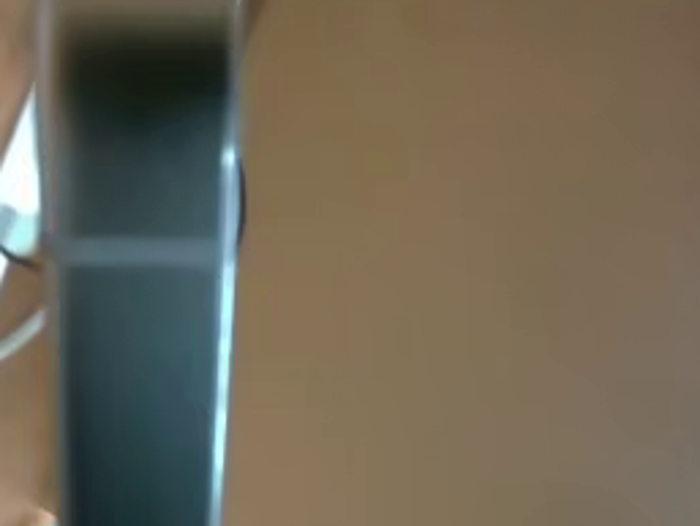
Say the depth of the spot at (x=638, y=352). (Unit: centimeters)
Looks like 90.5 cm.

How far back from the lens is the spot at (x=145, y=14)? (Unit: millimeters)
Roughly 45 mm.

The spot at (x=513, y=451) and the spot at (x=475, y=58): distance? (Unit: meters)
Best guess: 0.385 m.

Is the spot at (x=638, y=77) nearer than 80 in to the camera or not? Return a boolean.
true

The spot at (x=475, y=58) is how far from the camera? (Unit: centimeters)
91.1 cm, roughly.

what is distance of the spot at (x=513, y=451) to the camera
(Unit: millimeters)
The camera is 920 mm from the spot at (x=513, y=451).

